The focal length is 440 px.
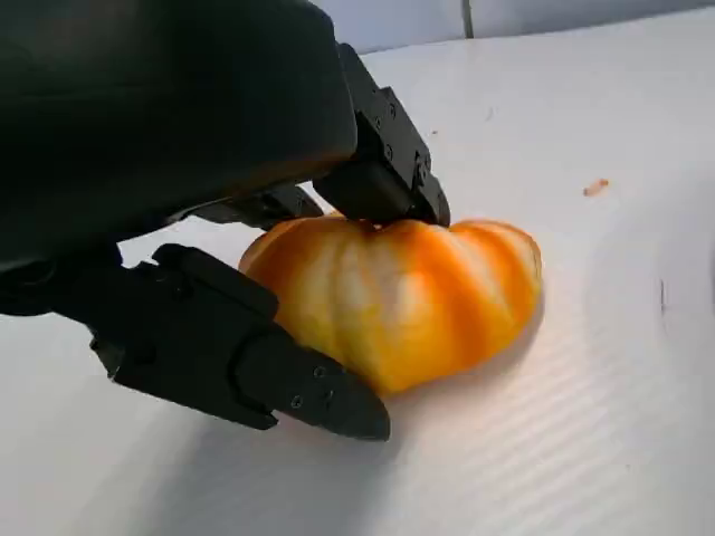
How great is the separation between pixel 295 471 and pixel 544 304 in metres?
0.10

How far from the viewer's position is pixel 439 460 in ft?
0.40

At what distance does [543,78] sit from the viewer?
0.962ft

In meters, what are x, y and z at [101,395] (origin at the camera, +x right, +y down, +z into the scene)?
(-0.105, 0.051, 0.175)

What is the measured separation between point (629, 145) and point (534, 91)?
93 millimetres

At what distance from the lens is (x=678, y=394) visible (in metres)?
0.12

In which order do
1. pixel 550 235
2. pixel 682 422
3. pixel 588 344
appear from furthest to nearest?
pixel 550 235 > pixel 588 344 > pixel 682 422

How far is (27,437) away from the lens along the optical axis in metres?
0.17

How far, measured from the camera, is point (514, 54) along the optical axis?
34.1 cm

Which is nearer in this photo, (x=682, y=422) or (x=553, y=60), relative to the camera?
(x=682, y=422)

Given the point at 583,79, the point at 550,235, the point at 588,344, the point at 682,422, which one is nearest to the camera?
the point at 682,422

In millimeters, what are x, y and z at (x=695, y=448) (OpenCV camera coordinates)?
(82, 44, 107)

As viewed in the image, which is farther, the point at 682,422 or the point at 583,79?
the point at 583,79

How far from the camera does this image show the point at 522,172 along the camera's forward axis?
0.706 feet

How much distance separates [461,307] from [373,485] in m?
0.06

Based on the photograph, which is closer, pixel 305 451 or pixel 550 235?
pixel 305 451

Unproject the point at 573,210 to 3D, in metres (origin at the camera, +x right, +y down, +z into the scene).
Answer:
(0.088, -0.025, 0.184)

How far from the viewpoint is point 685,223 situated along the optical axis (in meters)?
0.16

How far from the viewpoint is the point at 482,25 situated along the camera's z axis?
39.4 centimetres

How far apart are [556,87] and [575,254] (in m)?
0.16

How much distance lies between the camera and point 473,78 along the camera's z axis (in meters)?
0.33

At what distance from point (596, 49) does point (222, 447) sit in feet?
1.12
